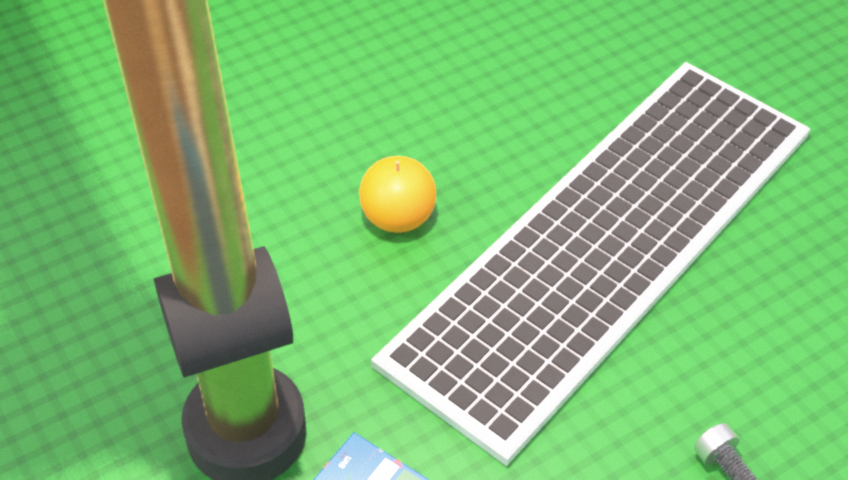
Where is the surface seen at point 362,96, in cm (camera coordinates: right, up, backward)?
(-5.6, 13.1, -114.2)

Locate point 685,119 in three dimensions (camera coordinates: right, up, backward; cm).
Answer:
(23.0, 10.6, -110.4)

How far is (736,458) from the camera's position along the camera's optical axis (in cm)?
88.6

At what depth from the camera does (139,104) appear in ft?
2.170

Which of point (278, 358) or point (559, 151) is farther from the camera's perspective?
point (559, 151)

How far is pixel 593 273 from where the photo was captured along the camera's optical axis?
3.264 ft

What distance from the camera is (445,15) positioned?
1213 millimetres

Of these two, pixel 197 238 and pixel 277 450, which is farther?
pixel 277 450

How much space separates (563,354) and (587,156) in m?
0.210

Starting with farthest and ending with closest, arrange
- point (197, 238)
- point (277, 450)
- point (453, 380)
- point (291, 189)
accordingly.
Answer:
point (291, 189) > point (453, 380) > point (277, 450) > point (197, 238)

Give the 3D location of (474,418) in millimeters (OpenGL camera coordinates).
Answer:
(37, -130, -912)

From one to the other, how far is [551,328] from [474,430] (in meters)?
0.107

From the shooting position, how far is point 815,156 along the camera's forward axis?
1.101 metres

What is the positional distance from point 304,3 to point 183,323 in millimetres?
543

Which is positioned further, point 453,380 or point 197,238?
point 453,380

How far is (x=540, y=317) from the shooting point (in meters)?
0.967

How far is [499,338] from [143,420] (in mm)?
272

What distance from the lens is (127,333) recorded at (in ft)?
3.194

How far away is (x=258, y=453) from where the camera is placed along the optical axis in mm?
869

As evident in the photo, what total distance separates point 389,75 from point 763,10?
14.79 inches

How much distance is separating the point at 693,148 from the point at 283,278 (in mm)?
370

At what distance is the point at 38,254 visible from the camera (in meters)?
1.022

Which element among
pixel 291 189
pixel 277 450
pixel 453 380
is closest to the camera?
pixel 277 450
